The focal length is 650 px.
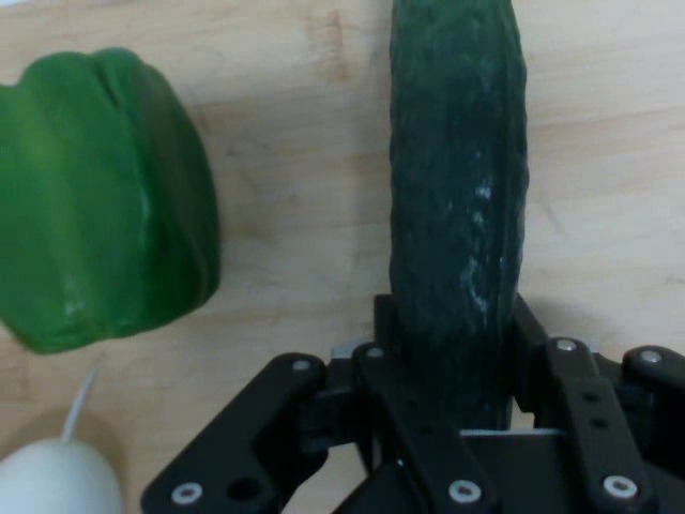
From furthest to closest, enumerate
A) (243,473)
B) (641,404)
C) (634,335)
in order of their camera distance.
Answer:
1. (634,335)
2. (641,404)
3. (243,473)

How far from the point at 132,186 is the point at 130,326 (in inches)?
1.41

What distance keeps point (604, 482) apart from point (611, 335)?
10.4 cm

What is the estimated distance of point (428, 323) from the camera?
157 millimetres

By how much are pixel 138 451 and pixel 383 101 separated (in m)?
0.136

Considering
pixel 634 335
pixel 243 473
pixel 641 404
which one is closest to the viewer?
pixel 243 473

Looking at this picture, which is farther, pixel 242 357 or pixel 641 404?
pixel 242 357

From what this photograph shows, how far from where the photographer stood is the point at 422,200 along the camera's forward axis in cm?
15.3

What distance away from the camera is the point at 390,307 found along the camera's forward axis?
6.88 inches

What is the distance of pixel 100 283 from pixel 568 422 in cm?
11.4

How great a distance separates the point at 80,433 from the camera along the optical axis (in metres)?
0.212

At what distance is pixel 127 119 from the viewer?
0.162 m

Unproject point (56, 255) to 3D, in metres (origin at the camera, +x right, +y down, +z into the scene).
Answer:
(-0.071, 0.000, 0.162)

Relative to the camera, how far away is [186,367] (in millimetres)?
207

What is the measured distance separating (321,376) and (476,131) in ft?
0.216

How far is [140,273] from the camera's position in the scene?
16.5 centimetres

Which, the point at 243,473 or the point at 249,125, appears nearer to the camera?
the point at 243,473

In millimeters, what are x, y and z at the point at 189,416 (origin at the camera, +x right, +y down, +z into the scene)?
(-49, 51, 207)

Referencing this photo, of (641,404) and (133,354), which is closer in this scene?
(641,404)

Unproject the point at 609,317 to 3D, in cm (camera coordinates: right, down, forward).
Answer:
(7.8, 1.8, 19.1)

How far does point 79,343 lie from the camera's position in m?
0.168

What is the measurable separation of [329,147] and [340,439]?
93 mm

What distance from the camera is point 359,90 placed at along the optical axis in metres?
0.201
